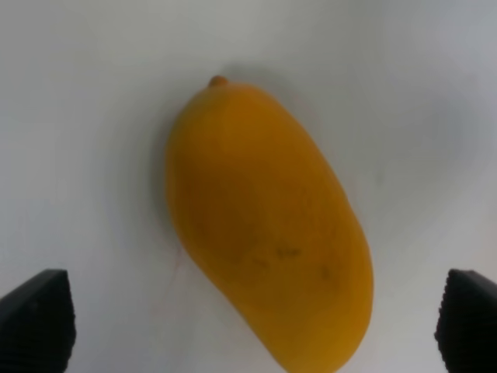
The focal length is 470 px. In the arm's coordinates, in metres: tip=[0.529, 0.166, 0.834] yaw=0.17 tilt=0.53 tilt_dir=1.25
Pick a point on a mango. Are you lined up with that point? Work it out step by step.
Mango: pixel (264, 226)
Going straight down, the gripper lands at: (210, 277)
Offset right in the picture ≈ 0.015 m
Offset up in the picture ≈ 0.019 m
Picture right, in the arm's axes = (cos(yaw), sin(yaw)) = (cos(0.17), sin(0.17)) = (0.986, 0.169)
Picture up, in the arm's axes = (-sin(yaw), cos(yaw)) = (-0.169, 0.986)
Move = offset right · picture right + offset up · picture up = 0.015 · (0.986, 0.169) + 0.019 · (-0.169, 0.986) = (0.012, 0.021) m
Target = tip + move = (0.529, 0.166) + (0.012, 0.021) = (0.541, 0.187) m
Length of the move = √(0.012² + 0.021²) = 0.024 m
Lined up (within 0.02 m)? 0.024 ≥ 0.02, so no
